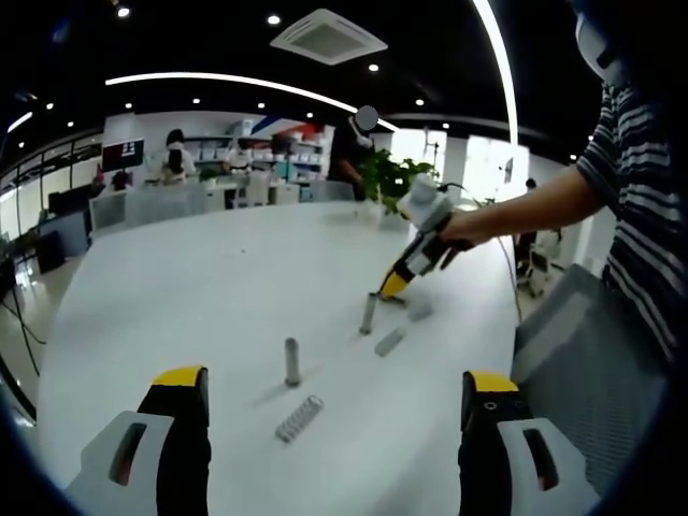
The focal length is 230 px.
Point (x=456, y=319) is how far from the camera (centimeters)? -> 33.9cm
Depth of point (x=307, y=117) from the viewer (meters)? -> 4.710m
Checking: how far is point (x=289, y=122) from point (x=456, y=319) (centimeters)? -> 566.0cm
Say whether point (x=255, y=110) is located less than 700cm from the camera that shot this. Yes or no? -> yes
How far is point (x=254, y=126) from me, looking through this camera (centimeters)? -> 413.4cm
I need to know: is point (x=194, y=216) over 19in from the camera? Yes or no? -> yes
